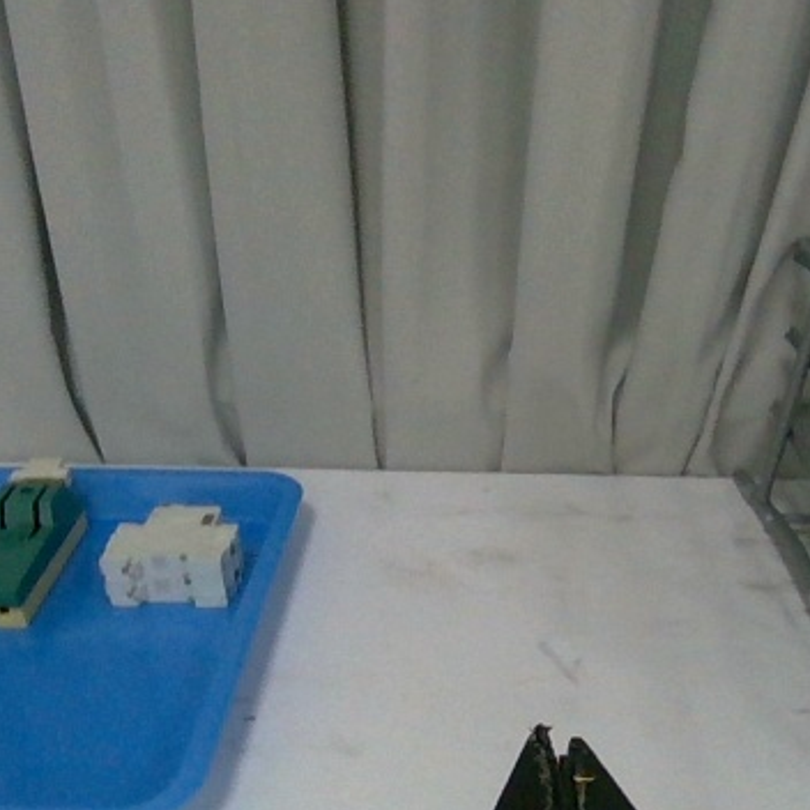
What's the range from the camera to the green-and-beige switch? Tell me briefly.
Measured from the camera, the green-and-beige switch is 568 millimeters away.

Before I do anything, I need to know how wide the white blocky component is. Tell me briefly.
Side to side, the width of the white blocky component is about 81 millimeters.

